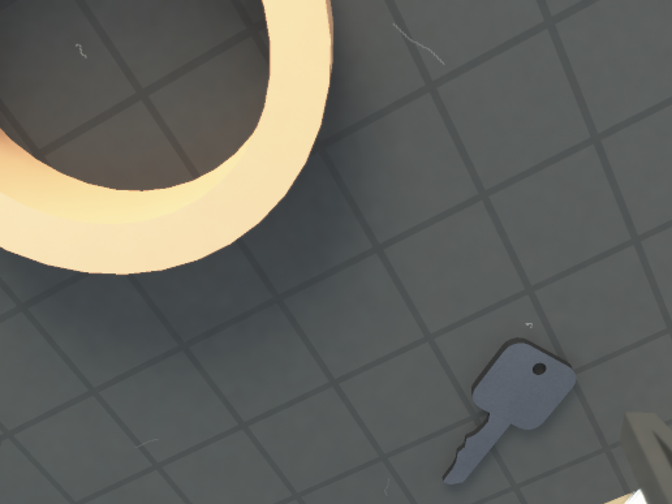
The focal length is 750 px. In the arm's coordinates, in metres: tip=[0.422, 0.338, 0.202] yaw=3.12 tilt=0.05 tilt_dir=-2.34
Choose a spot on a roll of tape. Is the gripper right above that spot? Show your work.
Roll of tape: pixel (50, 205)
Going straight down, the gripper lands at: (331, 190)
Gap right in the picture ≈ -0.063 m
Gap up in the picture ≈ 0.004 m
Picture right, in the arm's axes = (cos(yaw), sin(yaw)) = (cos(3.12), sin(3.12)) = (-1.000, 0.022)
Picture up, in the arm's axes = (-sin(yaw), cos(yaw)) = (-0.022, -1.000)
Move = gap right * picture right + gap up * picture up = -0.063 * (-1.000, 0.022) + 0.004 * (-0.022, -1.000) = (0.063, -0.005) m
Goal = tip + move = (0.422, 0.338) + (0.063, -0.005) = (0.485, 0.333) m
Distance to move = sqrt(0.063^2 + (-0.005)^2) = 0.063 m
Lined up (within 0.02 m)? 0.063 >= 0.02, so no
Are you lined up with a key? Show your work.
Key: pixel (512, 399)
Going straight down, the gripper lands at: (331, 190)
Gap right in the picture ≈ 0.050 m
Gap up in the picture ≈ -0.063 m
Picture right, in the arm's axes = (cos(yaw), sin(yaw)) = (cos(3.12), sin(3.12)) = (-1.000, 0.022)
Picture up, in the arm's axes = (-sin(yaw), cos(yaw)) = (-0.022, -1.000)
Move = gap right * picture right + gap up * picture up = 0.050 * (-1.000, 0.022) + (-0.063) * (-0.022, -1.000) = (-0.049, 0.064) m
Goal = tip + move = (0.422, 0.338) + (-0.049, 0.064) = (0.373, 0.402) m
Distance to move = sqrt((-0.049)^2 + 0.064^2) = 0.081 m
Lined up (within 0.02 m)? 0.081 >= 0.02, so no
